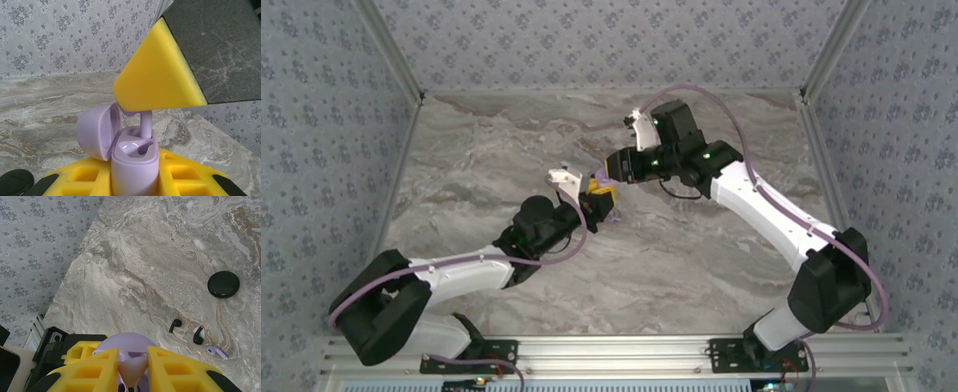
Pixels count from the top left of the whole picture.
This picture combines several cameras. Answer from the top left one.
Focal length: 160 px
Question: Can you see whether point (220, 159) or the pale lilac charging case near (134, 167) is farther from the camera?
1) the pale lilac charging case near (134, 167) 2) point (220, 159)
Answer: 2)

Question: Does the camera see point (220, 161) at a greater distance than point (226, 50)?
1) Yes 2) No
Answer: 1)

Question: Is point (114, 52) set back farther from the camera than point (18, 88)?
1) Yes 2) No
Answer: 1)

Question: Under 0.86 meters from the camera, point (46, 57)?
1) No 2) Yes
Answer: 2)

